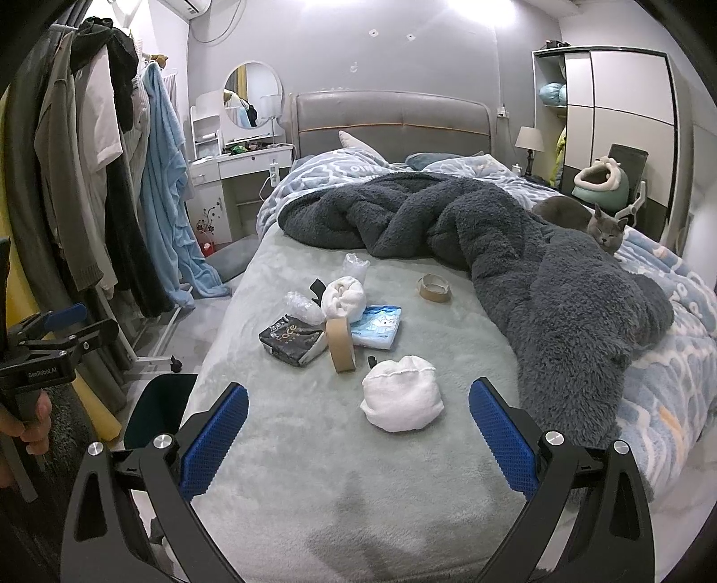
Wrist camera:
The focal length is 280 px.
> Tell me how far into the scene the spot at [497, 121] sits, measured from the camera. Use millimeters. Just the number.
1718
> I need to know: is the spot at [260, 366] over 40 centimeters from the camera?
no
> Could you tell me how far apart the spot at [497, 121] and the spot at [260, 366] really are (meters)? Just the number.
2.483
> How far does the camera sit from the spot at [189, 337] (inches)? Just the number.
40.4
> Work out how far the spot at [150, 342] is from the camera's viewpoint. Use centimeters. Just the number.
98.3
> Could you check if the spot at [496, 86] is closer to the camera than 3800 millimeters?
yes
